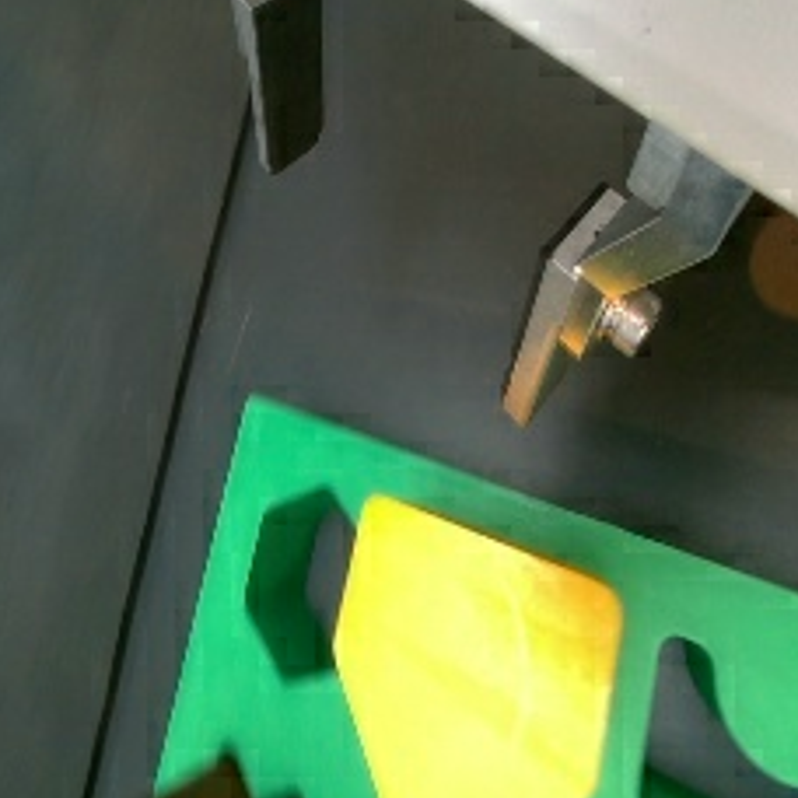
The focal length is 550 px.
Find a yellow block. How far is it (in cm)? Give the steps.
Pixel: (474, 666)
Endpoints: (338, 643), (611, 687)
Apparent span = sqrt((611 - 338)^2 + (687 - 643)^2) = 277 px
True span: about 6.3 cm
Distance = focal length * true span / apparent span = 550 * 6.3 / 277 = 12.5 cm
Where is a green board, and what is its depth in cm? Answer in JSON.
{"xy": [257, 680], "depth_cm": 19.9}
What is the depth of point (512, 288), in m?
0.241
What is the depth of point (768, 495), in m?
0.193
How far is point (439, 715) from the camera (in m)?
0.126
